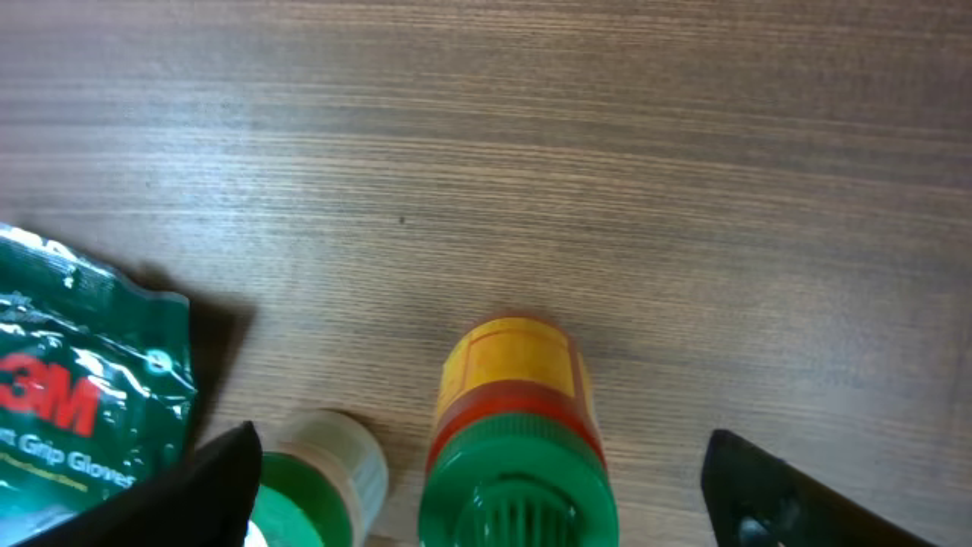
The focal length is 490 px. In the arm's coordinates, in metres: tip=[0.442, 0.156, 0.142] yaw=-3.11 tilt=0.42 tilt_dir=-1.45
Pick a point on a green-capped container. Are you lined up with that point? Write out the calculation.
Green-capped container: pixel (319, 502)
Going straight down, the gripper lands at: (483, 426)
Gap right in the image ≈ -0.062 m
Gap up in the image ≈ -0.052 m
Image right, in the arm's axes = (cos(yaw), sin(yaw)) = (cos(-3.11), sin(-3.11)) = (-1.000, -0.032)
Image up, in the arm's axes = (-sin(yaw), cos(yaw)) = (0.032, -1.000)
Move = gap right * image right + gap up * image up = -0.062 * (-1.000, -0.032) + (-0.052) * (0.032, -1.000) = (0.060, 0.054) m
Goal = tip + move = (0.442, 0.156) + (0.060, 0.054) = (0.502, 0.210) m
Distance to move = sqrt(0.060^2 + 0.054^2) = 0.081 m
Lined up (within 0.02 m)? 0.081 >= 0.02, so no
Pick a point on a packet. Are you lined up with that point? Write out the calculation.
Packet: pixel (96, 373)
Going straight down, the gripper lands at: (483, 426)
Gap right in the image ≈ -0.200 m
Gap up in the image ≈ -0.021 m, ignoring height (the point only appears above the landing spot because of the viewpoint)
Image right, in the arm's axes = (cos(yaw), sin(yaw)) = (cos(-3.11), sin(-3.11)) = (-1.000, -0.032)
Image up, in the arm's axes = (-sin(yaw), cos(yaw)) = (0.032, -1.000)
Move = gap right * image right + gap up * image up = -0.200 * (-1.000, -0.032) + (-0.021) * (0.032, -1.000) = (0.199, 0.027) m
Goal = tip + move = (0.442, 0.156) + (0.199, 0.027) = (0.641, 0.183) m
Distance to move = sqrt(0.199^2 + 0.027^2) = 0.201 m
Lined up (within 0.02 m)? 0.201 >= 0.02, so no
